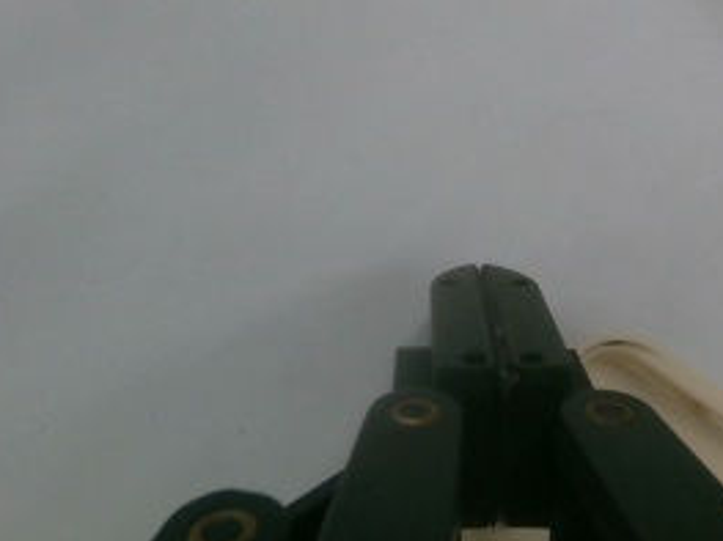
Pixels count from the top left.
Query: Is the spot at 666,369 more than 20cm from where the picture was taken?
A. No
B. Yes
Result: A. No
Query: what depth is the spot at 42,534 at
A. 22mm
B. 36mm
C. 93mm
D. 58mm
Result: C. 93mm
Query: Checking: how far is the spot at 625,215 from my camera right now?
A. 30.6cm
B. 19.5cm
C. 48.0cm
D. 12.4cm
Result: D. 12.4cm
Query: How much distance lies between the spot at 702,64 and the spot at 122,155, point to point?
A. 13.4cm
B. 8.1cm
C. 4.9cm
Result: A. 13.4cm
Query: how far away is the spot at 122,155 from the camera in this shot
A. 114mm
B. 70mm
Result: A. 114mm
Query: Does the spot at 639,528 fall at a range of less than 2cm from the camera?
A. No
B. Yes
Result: A. No
